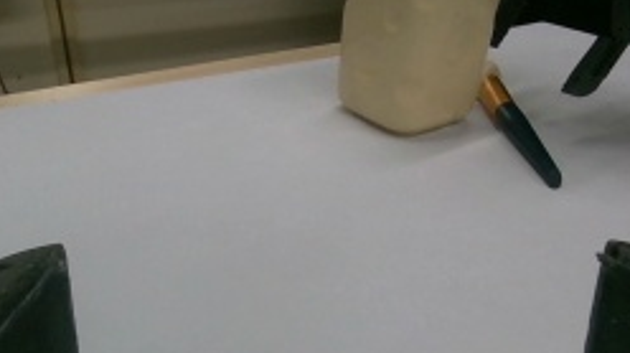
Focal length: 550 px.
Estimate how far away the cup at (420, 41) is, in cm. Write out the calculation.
Real size ≈ 9.5 cm
Edge pixels: (344, 33), (485, 48)
Size in the image = √((485 - 344)² + (48 - 33)²) = 142 px
Depth = focal length · real size / size in the image = 550 · 9.5 / 142 = 36.8 cm
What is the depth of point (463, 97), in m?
0.385
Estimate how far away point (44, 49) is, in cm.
140.6
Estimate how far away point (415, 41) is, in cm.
34.1
